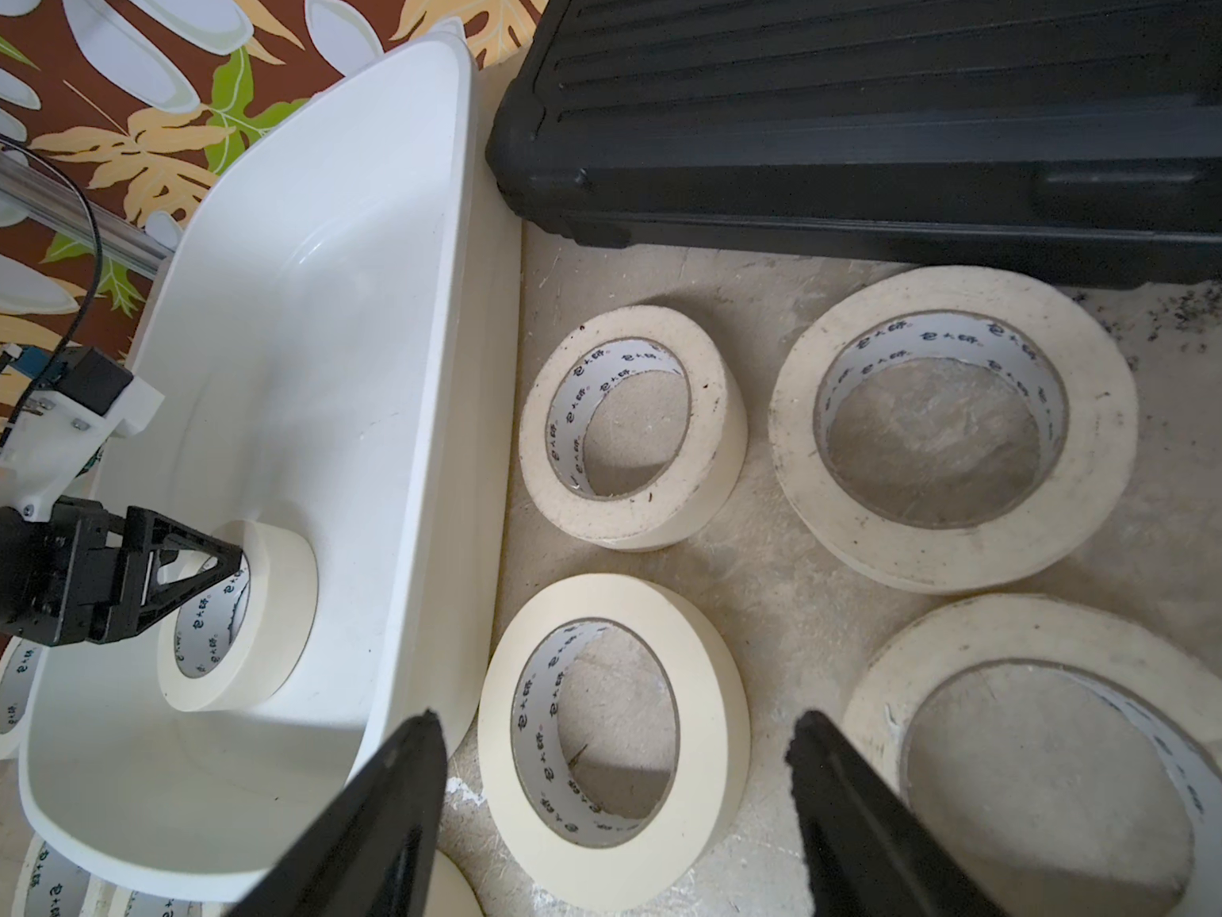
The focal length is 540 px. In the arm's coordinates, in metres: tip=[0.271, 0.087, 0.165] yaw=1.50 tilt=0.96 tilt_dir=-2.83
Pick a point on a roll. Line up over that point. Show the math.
Roll: pixel (637, 339)
Spot straight below the gripper: (788, 710)
Error right in the image ≈ -0.049 m
Error up in the image ≈ 0.159 m
Image right, in the arm's axes = (cos(yaw), sin(yaw)) = (cos(1.50), sin(1.50)) = (0.071, 0.997)
Image up, in the arm's axes = (-sin(yaw), cos(yaw)) = (-0.997, 0.071)
Move = error right × image right + error up × image up = -0.049 × (0.071, 0.997) + 0.159 × (-0.997, 0.071) = (-0.162, -0.038) m
New position = tip + move = (0.271, 0.087) + (-0.162, -0.038) = (0.109, 0.049) m
Length of the move = √((-0.162)² + (-0.038)²) = 0.166 m
Lined up to begin with (within 0.02 m)? 0.166 ≥ 0.02, so no
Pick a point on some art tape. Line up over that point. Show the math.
Art tape: pixel (1154, 687)
Spot straight below the gripper: (788, 710)
Error right in the image ≈ 0.109 m
Error up in the image ≈ 0.010 m
Image right, in the arm's axes = (cos(yaw), sin(yaw)) = (cos(1.50), sin(1.50)) = (0.071, 0.997)
Image up, in the arm's axes = (-sin(yaw), cos(yaw)) = (-0.997, 0.071)
Move = error right × image right + error up × image up = 0.109 × (0.071, 0.997) + 0.010 × (-0.997, 0.071) = (-0.002, 0.109) m
New position = tip + move = (0.271, 0.087) + (-0.002, 0.109) = (0.269, 0.196) m
Length of the move = √((-0.002)² + 0.109²) = 0.109 m
Lined up to begin with (within 0.02 m)? 0.109 ≥ 0.02, so no
